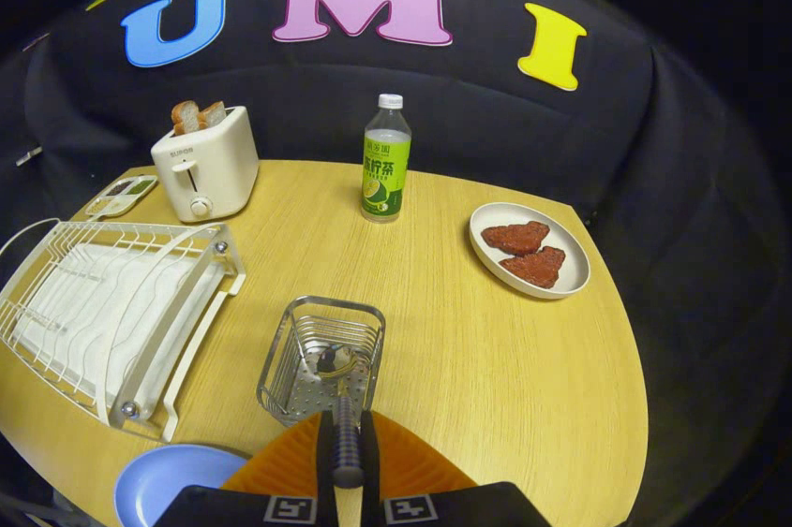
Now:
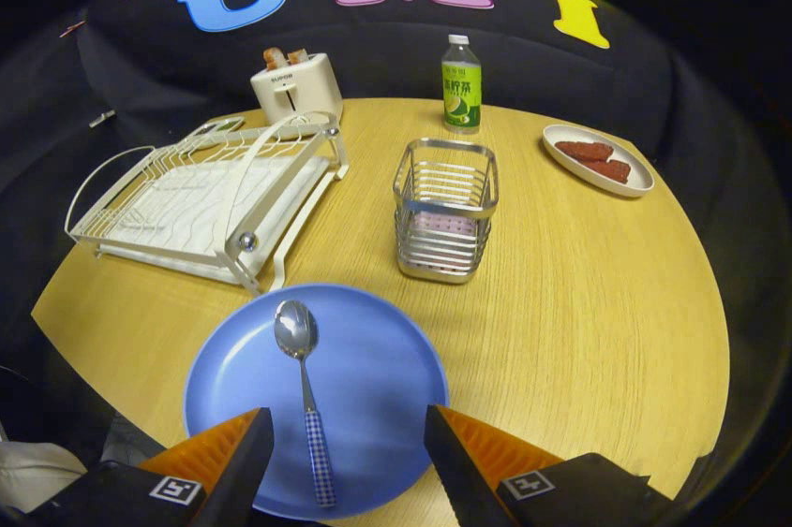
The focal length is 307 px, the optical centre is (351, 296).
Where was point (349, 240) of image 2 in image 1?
[238, 378]
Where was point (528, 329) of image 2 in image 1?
hidden
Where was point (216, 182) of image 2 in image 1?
[116, 276]
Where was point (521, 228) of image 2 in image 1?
[420, 364]
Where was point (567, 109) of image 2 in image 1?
[508, 169]
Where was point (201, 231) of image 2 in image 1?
[103, 342]
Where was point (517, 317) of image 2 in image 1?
hidden
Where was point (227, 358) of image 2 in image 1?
[145, 490]
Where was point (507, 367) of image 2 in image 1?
hidden
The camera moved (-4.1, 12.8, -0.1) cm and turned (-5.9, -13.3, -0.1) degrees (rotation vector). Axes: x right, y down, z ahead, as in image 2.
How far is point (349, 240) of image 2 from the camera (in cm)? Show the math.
In image 1: (238, 378)
Lens distortion: too large to triangulate
Depth ≈ 30.9 cm
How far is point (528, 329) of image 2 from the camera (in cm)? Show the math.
In image 1: hidden, so can't triangulate
Depth ≈ 21.6 cm
